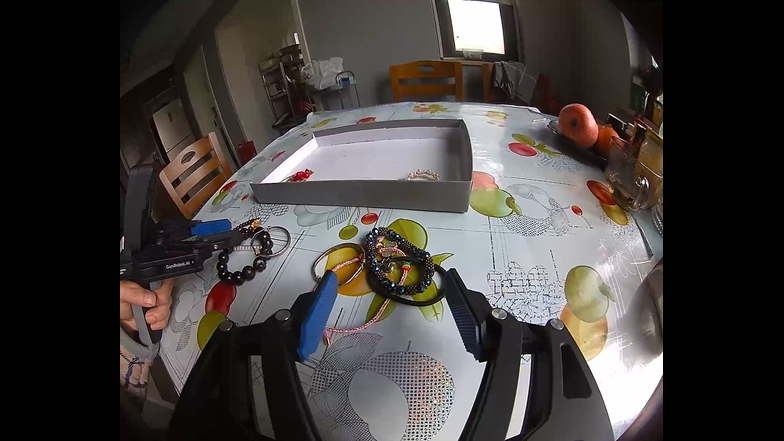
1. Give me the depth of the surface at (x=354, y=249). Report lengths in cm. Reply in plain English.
From the lens, the surface at (x=354, y=249) is about 18.7 centimetres away.
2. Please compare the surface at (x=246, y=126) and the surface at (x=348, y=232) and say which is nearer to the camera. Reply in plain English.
Of the surface at (x=246, y=126) and the surface at (x=348, y=232), nearest the camera position is the surface at (x=348, y=232).
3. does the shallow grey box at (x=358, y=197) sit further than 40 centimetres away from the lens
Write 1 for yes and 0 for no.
0
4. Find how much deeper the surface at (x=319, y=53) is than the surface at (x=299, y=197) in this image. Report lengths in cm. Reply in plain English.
The surface at (x=319, y=53) sits deeper in the scene than the surface at (x=299, y=197), by 84.0 centimetres.
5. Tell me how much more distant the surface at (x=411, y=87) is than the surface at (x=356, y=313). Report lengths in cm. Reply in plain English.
The camera's distance to the surface at (x=411, y=87) is greater than its distance to the surface at (x=356, y=313) by 89.1 centimetres.
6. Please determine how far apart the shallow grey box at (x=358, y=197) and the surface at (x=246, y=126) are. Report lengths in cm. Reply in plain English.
The distance of the shallow grey box at (x=358, y=197) from the surface at (x=246, y=126) is about 247.5 centimetres.
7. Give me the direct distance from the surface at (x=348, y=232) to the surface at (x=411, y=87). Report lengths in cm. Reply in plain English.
As the crow flies, the surface at (x=348, y=232) to the surface at (x=411, y=87) is 116.3 centimetres.
